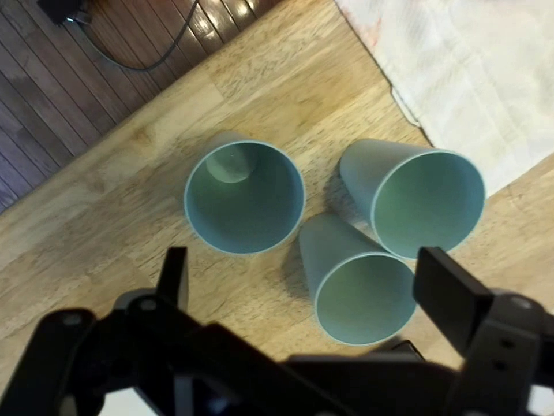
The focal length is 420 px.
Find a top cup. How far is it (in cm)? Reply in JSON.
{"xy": [414, 184], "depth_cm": 39.2}
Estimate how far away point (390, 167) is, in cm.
31.3
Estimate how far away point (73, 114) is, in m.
1.310
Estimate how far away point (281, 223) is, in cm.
33.6
